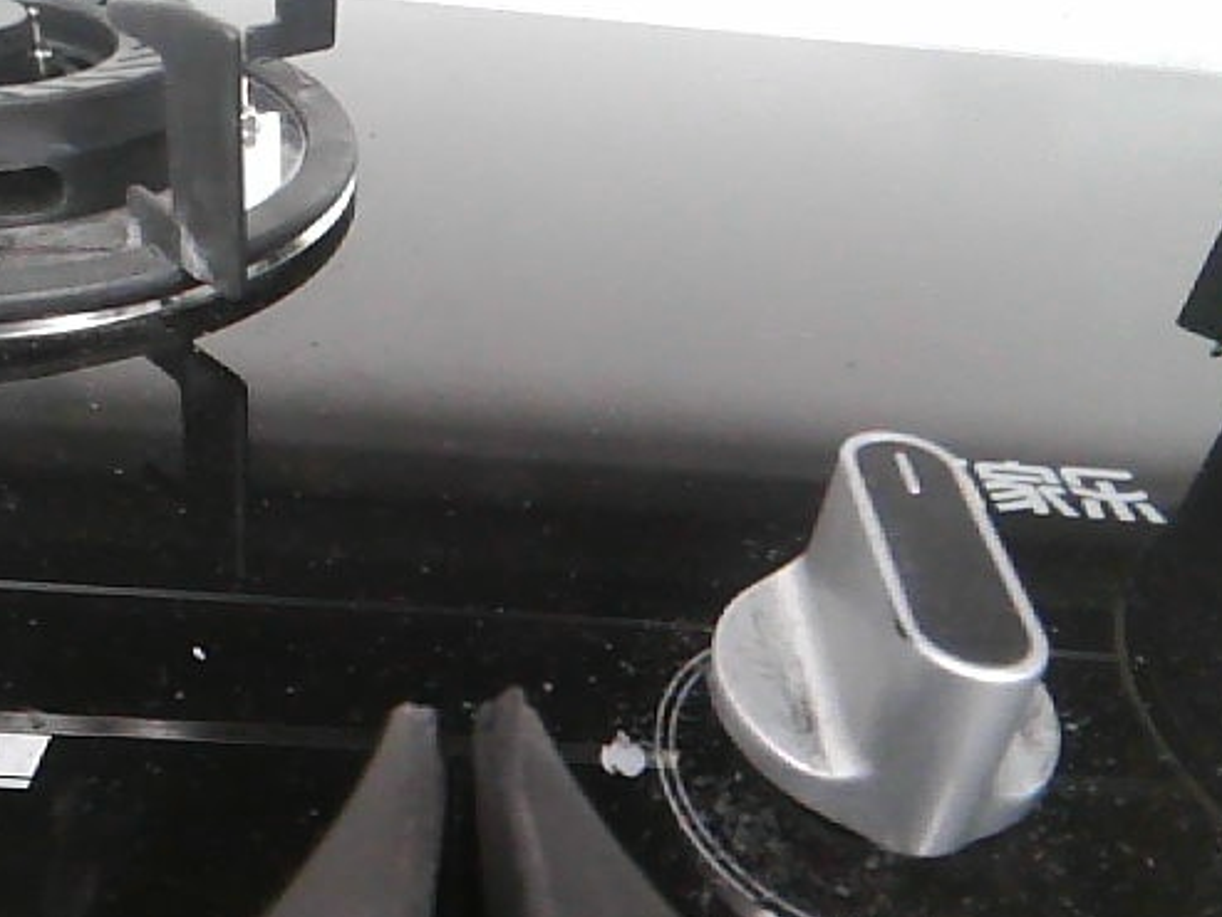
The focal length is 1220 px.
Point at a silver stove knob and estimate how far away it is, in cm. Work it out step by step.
Pixel: (878, 670)
Opposite edges: (809, 806), (997, 541)
Size in the image = sqrt((997 - 809)^2 + (806 - 541)^2) = 325 px
Actual size: about 4.1 cm
Depth = focal length * actual size / size in the image = 1220 * 4.1 / 325 = 15.4 cm
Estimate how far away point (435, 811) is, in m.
0.089
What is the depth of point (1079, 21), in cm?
56.7
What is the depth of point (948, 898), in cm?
15.8
